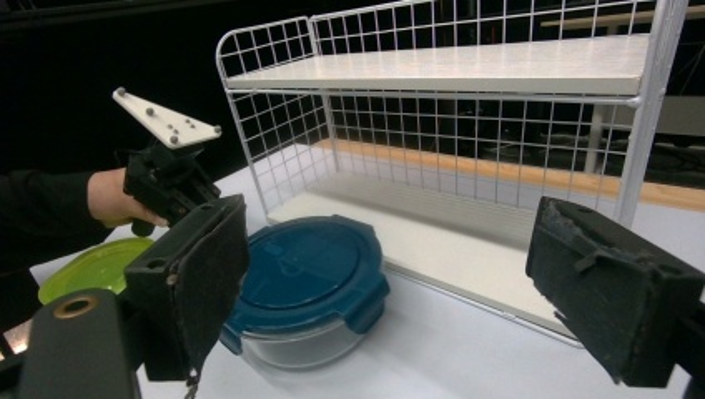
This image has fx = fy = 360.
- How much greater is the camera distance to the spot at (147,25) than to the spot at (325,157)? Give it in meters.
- about 0.37 meters
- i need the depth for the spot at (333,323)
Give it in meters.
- about 0.26 meters
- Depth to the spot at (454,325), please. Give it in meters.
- about 0.31 meters
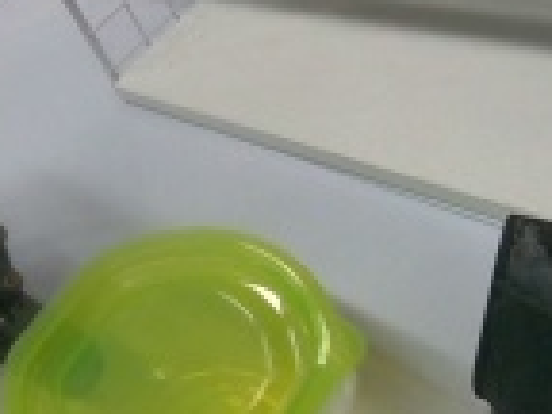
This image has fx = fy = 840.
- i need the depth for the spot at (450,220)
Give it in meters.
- about 0.33 meters
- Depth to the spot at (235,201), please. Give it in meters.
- about 0.38 meters
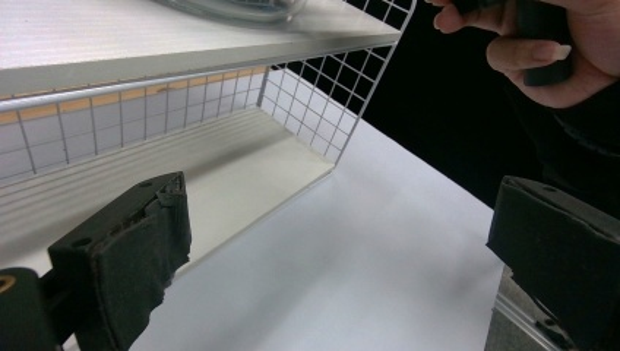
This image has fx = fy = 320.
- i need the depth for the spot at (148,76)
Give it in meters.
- about 0.13 meters
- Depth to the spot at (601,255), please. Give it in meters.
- about 0.06 meters
